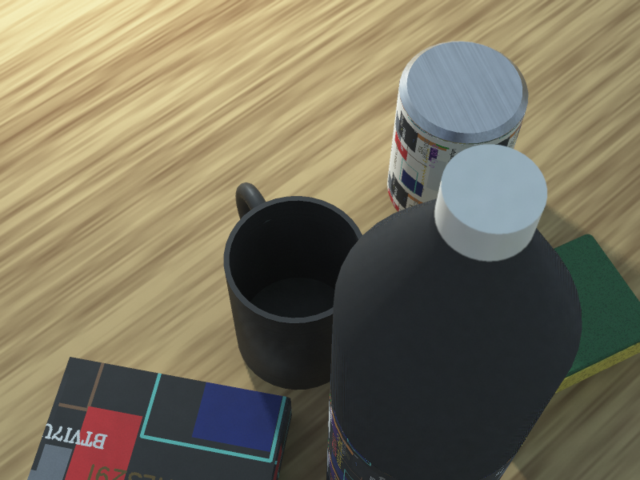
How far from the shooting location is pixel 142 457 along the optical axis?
51.2cm

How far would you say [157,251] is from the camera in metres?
0.61

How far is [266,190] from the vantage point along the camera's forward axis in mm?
633

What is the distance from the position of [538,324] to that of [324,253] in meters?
0.27

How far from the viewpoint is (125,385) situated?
1.747ft

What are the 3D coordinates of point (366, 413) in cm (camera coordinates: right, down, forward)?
(1.7, 6.3, 34.3)

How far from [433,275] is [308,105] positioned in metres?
0.40

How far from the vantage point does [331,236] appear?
1.765 ft

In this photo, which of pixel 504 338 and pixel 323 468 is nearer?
pixel 504 338

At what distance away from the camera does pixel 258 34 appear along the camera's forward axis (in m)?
0.70

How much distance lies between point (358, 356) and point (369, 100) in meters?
0.38

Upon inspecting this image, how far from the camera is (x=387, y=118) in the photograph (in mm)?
662

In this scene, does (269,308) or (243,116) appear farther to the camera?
(243,116)

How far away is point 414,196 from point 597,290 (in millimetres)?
124

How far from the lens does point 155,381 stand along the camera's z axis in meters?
0.53

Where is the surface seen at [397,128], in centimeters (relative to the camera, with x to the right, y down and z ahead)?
(4.6, -6.6, 56.2)

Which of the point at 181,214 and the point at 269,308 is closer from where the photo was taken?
the point at 269,308

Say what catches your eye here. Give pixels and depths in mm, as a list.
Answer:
- can [450,114]: 528 mm
- bottle [450,329]: 293 mm
